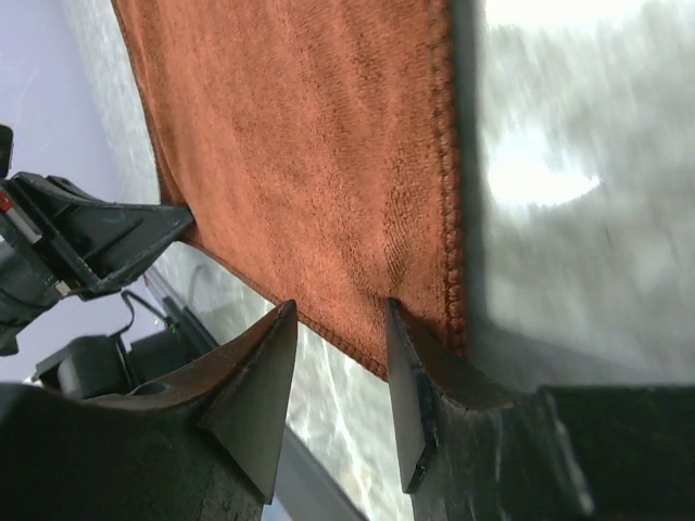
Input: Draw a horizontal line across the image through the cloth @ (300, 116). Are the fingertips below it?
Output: Yes.
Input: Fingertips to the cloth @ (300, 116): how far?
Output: Estimated at 7.2 centimetres.
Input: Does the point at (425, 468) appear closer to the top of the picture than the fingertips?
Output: No.
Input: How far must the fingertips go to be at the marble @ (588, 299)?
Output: It's 8.1 centimetres.
